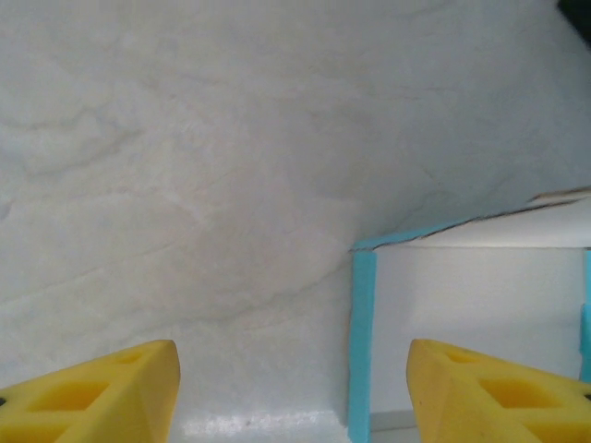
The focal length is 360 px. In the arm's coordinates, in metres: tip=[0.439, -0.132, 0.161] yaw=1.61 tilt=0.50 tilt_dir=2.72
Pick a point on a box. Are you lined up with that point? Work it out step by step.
Box: at (362, 351)
Where the gripper would land: (239, 277)
Error right in the image ≈ 0.081 m
Error up in the image ≈ -0.053 m
Image right, in the arm's axes = (cos(yaw), sin(yaw)) = (cos(1.61), sin(1.61)) = (-0.039, 0.999)
Image up, in the arm's axes = (-sin(yaw), cos(yaw)) = (-0.999, -0.039)
Move = error right × image right + error up × image up = 0.081 × (-0.039, 0.999) + (-0.053) × (-0.999, -0.039) = (0.050, 0.083) m
Goal = tip + move = (0.439, -0.132) + (0.050, 0.083) = (0.489, -0.049) m
Distance to move = √(0.050² + 0.083²) = 0.097 m
Lined up (within 0.02 m)? 0.097 ≥ 0.02, so no
